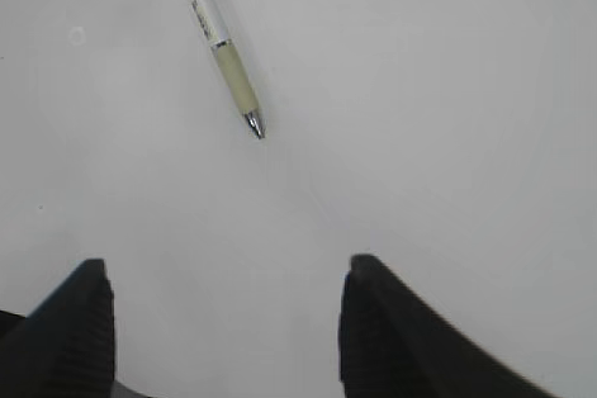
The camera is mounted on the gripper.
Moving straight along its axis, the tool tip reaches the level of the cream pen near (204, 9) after 22.7 cm.
